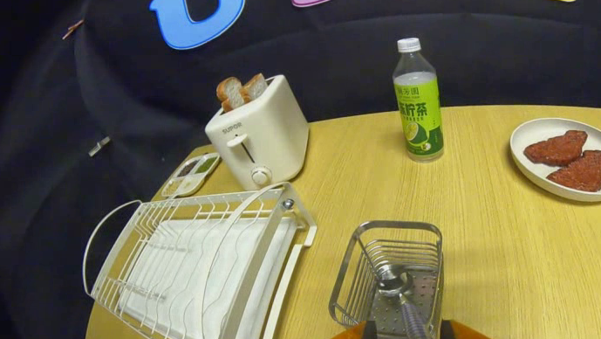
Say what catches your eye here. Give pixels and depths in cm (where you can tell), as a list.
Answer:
- counter (542, 280): 16.8 cm
- bottle (417, 101): 34.4 cm
- rack (202, 276)
- toaster (258, 132): 43.2 cm
- wire basket (389, 280)
- dish (572, 158): 25.8 cm

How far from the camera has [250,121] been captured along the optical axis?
42.2cm

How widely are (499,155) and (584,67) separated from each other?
0.452m

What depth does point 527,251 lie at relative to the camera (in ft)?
0.664

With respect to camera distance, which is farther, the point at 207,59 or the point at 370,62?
the point at 207,59

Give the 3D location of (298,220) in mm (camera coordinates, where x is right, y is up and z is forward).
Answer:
(-4, -75, 371)

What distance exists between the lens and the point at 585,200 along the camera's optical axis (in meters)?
0.197

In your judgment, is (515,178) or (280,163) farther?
(280,163)

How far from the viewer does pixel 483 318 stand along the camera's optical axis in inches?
6.90

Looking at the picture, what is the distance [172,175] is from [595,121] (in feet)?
3.281

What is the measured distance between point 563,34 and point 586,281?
622mm

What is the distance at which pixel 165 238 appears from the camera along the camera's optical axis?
1.639 ft

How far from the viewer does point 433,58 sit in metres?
0.537

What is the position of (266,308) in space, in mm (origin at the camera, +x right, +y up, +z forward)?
(-48, -163, 273)

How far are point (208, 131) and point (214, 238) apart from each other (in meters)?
0.185

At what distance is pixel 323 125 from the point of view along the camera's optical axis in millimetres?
633

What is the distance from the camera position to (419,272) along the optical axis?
9.14 inches

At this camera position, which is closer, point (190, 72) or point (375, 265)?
point (375, 265)
